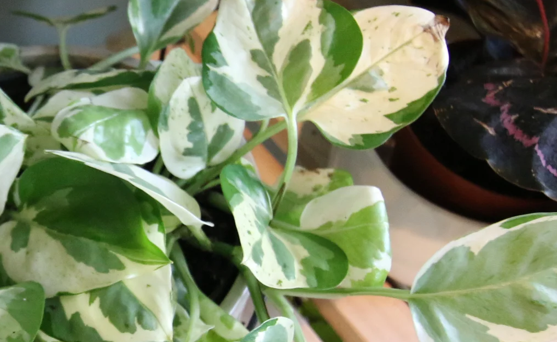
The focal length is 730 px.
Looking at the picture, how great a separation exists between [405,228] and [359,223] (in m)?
0.17

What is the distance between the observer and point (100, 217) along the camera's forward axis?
0.33 metres

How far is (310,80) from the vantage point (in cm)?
36

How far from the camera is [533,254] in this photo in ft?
1.18

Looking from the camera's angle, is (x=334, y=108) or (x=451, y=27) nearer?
(x=334, y=108)

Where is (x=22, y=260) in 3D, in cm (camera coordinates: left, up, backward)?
(12, -4, -34)

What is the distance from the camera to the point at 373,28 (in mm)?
364

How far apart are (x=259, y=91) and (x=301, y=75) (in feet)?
0.07

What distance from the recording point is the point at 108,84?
16.5 inches

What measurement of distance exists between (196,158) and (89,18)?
180mm

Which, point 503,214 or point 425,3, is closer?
point 503,214

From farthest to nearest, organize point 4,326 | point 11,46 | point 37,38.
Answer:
point 37,38 → point 11,46 → point 4,326

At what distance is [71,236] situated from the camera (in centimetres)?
33

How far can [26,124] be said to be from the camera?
1.26ft

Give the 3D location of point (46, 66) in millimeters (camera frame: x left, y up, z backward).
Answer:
(167, 75, -515)

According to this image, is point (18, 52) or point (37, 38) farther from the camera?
point (37, 38)

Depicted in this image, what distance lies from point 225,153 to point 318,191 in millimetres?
58

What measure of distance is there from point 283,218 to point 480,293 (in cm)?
11

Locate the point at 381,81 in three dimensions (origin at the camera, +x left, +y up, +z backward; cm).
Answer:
(-5, 4, -36)

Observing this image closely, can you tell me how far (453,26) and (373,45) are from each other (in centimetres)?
37

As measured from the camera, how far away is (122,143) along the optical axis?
14.1 inches

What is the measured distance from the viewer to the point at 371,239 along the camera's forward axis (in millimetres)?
379

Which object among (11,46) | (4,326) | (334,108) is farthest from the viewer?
(11,46)
